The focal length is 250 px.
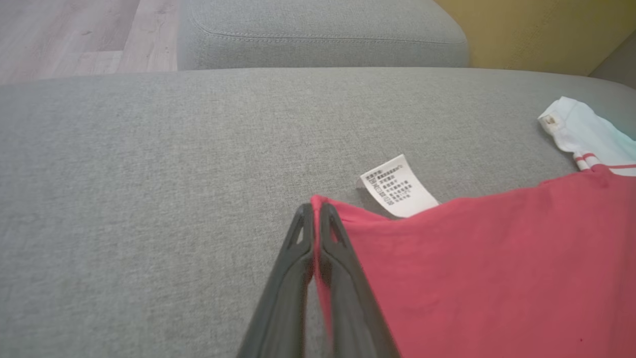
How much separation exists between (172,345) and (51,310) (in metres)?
0.059

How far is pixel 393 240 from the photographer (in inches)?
5.32

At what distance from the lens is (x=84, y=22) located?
0.948 meters

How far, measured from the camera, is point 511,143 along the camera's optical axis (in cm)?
21.5

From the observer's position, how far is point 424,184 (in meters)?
0.171

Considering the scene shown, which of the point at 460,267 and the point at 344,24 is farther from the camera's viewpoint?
the point at 344,24

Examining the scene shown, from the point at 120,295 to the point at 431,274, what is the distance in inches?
6.03

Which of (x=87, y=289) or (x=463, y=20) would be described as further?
(x=463, y=20)

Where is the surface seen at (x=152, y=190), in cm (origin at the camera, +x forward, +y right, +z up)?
(14.4, -9.8, -0.7)

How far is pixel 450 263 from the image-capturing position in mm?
134

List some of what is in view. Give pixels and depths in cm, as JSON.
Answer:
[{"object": "floor", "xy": [66, 30], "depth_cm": 89.8}, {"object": "yellow wall", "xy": [539, 30], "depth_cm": 45.5}]

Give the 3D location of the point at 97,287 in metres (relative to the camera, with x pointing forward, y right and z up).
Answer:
(0.109, -0.104, -0.051)

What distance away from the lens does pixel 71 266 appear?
0.113m

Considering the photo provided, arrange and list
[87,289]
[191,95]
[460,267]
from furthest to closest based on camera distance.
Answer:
[191,95] → [460,267] → [87,289]

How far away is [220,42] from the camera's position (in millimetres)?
365

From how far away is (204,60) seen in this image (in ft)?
1.226

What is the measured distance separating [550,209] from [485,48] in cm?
51.5

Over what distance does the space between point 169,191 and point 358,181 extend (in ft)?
0.382
